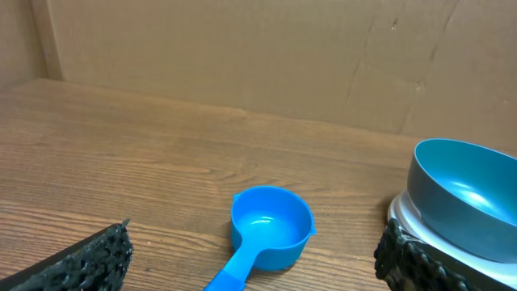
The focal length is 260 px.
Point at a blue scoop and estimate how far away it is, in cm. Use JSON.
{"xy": [273, 229], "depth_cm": 30.5}
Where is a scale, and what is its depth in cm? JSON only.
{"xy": [402, 211], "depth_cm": 32.1}
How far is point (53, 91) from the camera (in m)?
0.567
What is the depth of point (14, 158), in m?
0.366
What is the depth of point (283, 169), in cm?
42.7
